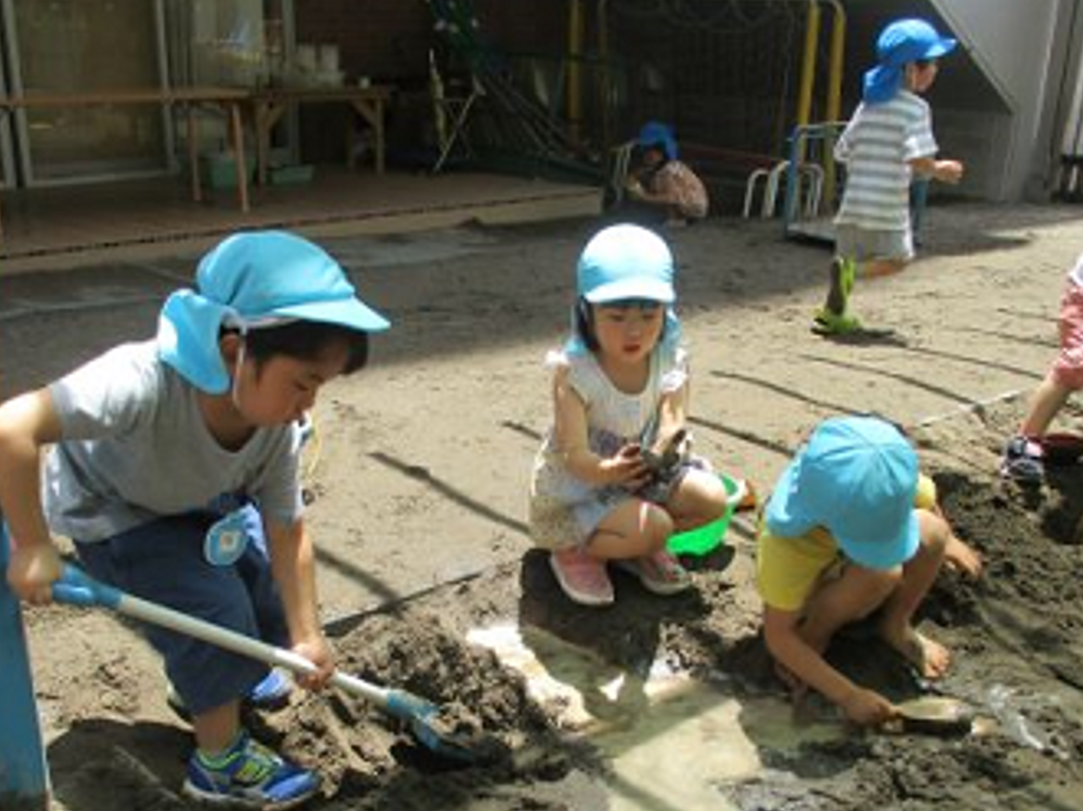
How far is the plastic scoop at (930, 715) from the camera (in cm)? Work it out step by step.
Endpoints: (896, 714), (975, 716)
True size ≈ 19.7 cm
Size in the image = √((975 − 896)² + (716 − 714)²) = 79 px
Focal length ≈ 1320 px
Depth = focal length × true size ÷ size in the image = 1320 × 19.7 ÷ 79 = 329.2 cm
